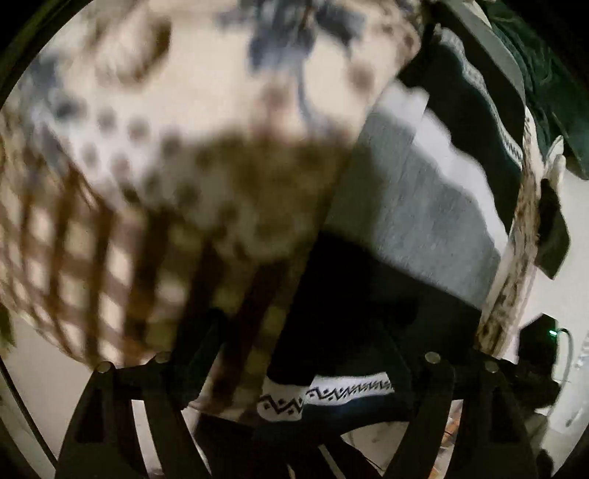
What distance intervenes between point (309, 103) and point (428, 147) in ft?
0.272

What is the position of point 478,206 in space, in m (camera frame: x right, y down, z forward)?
(0.145, -0.034, 0.135)

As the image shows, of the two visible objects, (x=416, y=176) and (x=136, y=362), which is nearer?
(x=136, y=362)

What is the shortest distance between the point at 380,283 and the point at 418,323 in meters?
0.049

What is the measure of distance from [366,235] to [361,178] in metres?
0.029

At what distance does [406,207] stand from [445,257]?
5.2 centimetres

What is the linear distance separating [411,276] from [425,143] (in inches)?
3.35

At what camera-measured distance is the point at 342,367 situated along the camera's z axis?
0.392 ft

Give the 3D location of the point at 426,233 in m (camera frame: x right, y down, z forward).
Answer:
(0.081, -0.010, 0.124)

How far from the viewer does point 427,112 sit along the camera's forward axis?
11.1 centimetres

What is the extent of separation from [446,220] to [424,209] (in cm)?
2.4

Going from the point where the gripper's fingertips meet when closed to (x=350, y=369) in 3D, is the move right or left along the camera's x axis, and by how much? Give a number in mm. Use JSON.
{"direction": "right", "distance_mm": 33}

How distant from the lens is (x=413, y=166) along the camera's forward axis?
0.114 meters

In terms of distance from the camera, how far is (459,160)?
125mm

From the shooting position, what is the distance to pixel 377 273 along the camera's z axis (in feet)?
0.383

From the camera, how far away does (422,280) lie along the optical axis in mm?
128

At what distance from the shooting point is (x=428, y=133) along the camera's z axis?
11.4 cm

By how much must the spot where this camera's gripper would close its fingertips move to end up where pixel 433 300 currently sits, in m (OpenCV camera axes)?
(0.096, 0.000, 0.003)

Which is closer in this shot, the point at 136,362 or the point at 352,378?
the point at 136,362

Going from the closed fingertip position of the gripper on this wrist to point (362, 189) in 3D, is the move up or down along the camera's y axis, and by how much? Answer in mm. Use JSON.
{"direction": "up", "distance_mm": 65}

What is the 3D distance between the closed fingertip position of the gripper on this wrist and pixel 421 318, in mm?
86

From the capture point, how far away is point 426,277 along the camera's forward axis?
0.424 feet

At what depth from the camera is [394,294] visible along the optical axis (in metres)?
0.122

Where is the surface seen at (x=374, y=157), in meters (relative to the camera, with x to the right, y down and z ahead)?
(0.040, -0.048, 0.105)
